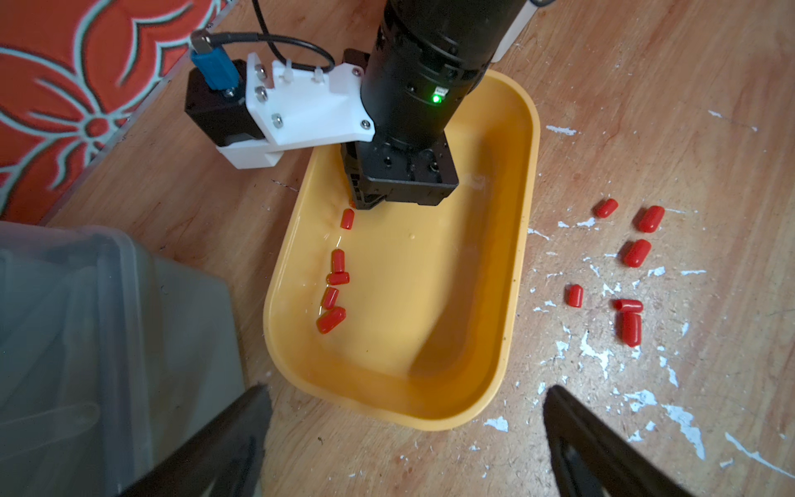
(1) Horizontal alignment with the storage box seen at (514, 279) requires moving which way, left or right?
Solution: right
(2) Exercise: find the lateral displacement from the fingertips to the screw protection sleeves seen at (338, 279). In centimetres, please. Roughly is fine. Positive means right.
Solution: -6
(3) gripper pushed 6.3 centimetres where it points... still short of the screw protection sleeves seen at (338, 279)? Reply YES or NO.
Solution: YES
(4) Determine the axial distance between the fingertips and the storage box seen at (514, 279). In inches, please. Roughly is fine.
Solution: 4
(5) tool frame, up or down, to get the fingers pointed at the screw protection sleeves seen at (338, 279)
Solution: down
